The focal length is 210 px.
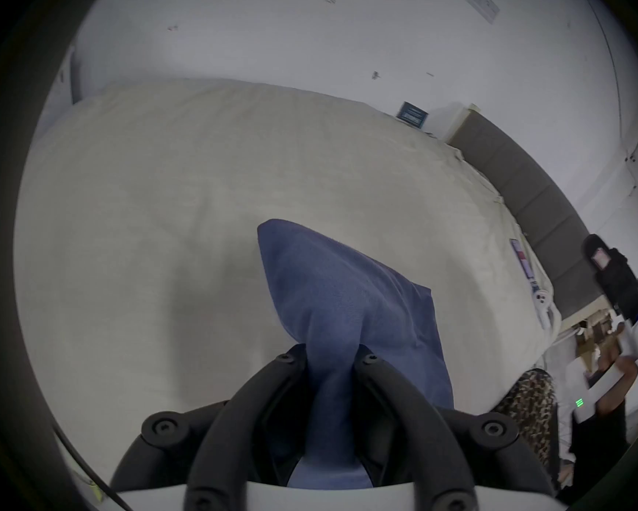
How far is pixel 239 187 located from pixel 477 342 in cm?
46.5

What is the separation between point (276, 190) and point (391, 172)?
30.4cm

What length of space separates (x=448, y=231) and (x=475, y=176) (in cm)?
62.8

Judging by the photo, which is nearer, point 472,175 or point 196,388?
point 196,388

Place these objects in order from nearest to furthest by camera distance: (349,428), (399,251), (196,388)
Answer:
(349,428)
(196,388)
(399,251)

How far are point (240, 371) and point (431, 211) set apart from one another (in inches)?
18.45

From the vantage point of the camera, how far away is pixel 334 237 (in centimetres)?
28.7

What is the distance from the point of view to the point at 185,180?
0.255m

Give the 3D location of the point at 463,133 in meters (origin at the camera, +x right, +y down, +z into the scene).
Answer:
(0.801, -0.693, 0.848)

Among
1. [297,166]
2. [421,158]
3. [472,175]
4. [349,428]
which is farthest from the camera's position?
[472,175]

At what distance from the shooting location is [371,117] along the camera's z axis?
71.4 centimetres

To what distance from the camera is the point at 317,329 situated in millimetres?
104

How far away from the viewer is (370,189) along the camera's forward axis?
38.1 centimetres

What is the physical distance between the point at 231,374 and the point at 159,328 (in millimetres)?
84

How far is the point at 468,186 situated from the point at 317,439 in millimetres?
871

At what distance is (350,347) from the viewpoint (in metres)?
0.097

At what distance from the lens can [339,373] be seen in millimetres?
88

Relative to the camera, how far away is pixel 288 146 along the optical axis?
0.377 meters

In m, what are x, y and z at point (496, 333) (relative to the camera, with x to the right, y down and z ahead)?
(0.354, 0.158, 0.298)

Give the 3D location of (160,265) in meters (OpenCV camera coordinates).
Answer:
(-0.175, 0.011, 0.189)

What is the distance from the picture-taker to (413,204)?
408 mm

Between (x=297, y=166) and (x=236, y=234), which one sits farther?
(x=297, y=166)

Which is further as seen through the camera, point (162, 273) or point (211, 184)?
point (211, 184)
